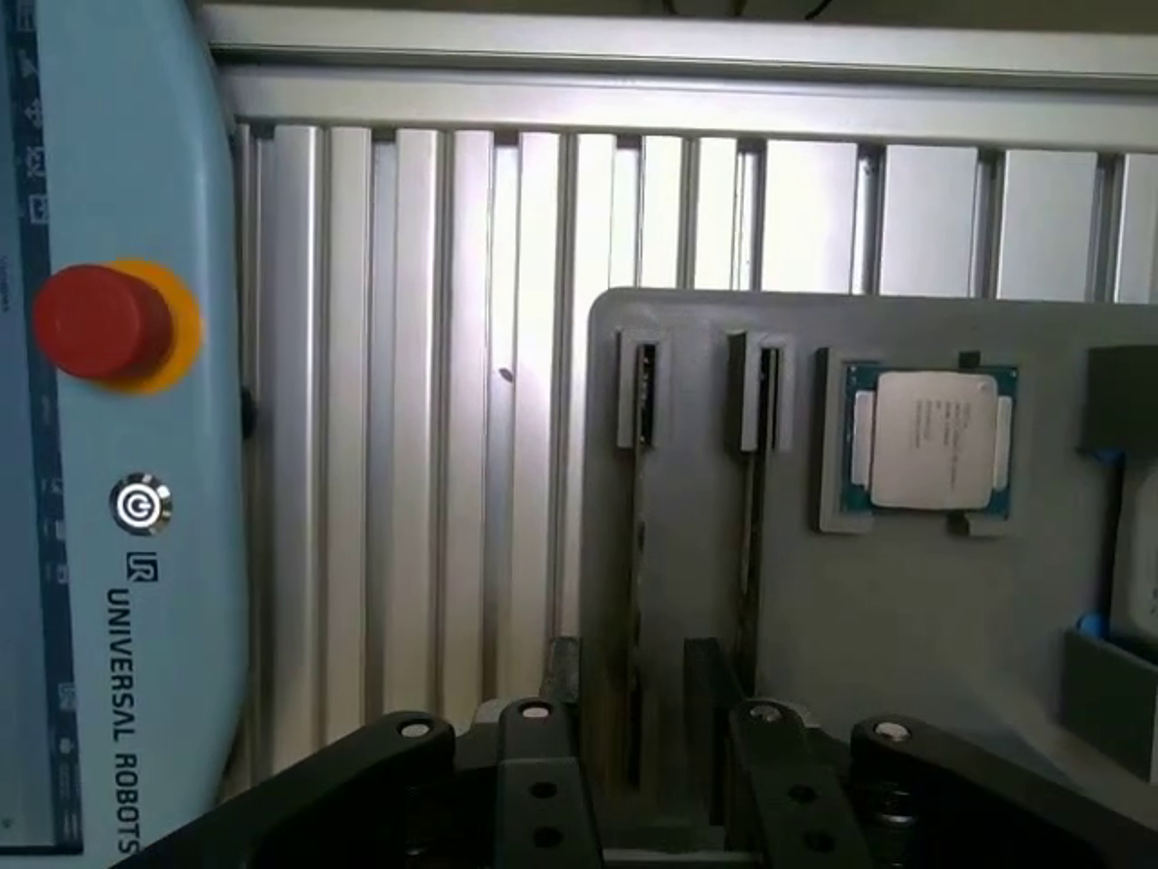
How wide must the gripper open to fit around the square silver processor chip?
Approximately 39 mm.
Hey, which is nearer the camera, the round red stop button or the grey holder block at (x=1108, y=683)?
The round red stop button.
Range to the square silver processor chip?
Somewhere near 217 mm.
